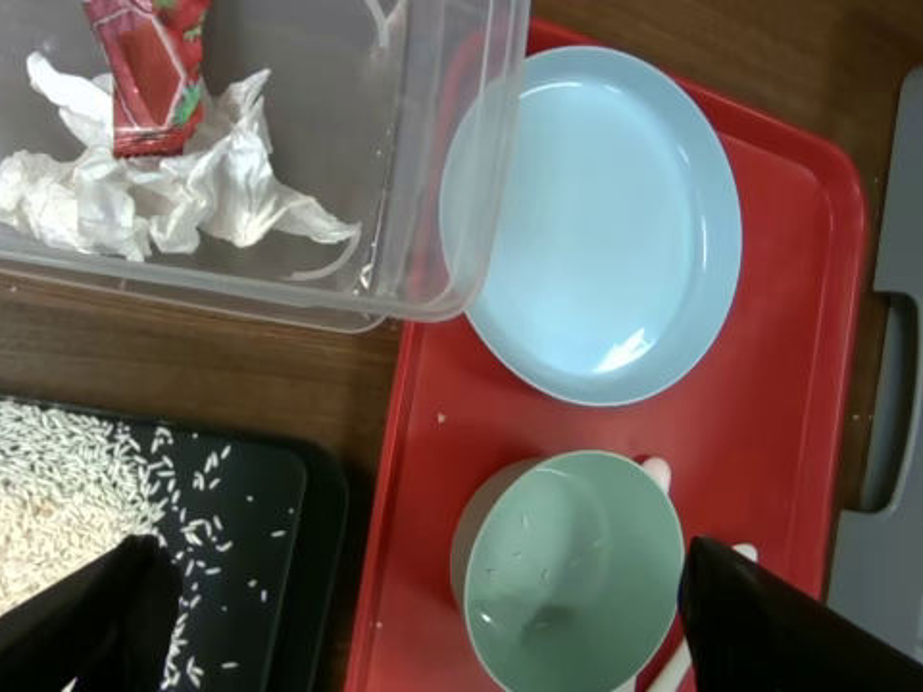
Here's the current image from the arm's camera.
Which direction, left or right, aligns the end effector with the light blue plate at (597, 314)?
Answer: Right.
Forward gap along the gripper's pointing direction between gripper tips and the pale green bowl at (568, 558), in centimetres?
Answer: 18.0 centimetres.
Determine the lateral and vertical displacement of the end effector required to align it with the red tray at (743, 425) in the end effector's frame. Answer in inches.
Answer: Right: 7.6 inches, then down: 5.5 inches.
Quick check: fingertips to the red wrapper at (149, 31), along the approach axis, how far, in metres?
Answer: 0.182 metres.
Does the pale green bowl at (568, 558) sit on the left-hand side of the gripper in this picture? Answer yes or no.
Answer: No.
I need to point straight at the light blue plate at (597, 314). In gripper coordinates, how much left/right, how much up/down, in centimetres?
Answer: Right: 9.1 centimetres, then down: 6.1 centimetres.
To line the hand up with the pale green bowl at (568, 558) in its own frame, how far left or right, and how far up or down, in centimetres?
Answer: Right: 7.4 centimetres, then down: 17.6 centimetres.
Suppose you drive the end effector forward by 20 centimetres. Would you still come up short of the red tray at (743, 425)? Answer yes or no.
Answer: Yes.
